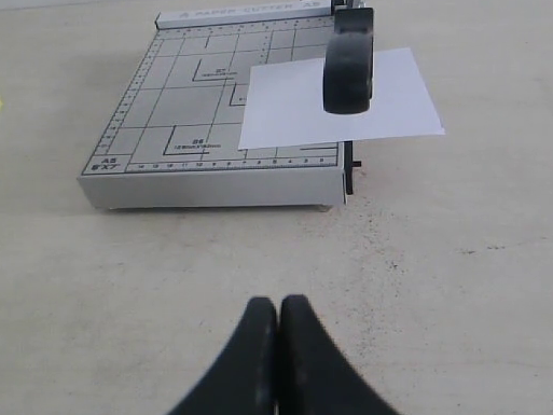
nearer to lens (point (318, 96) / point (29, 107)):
Point (318, 96).
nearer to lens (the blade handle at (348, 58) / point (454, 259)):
The blade handle at (348, 58).
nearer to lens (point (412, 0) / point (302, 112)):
Point (302, 112).
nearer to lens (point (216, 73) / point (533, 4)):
Point (216, 73).
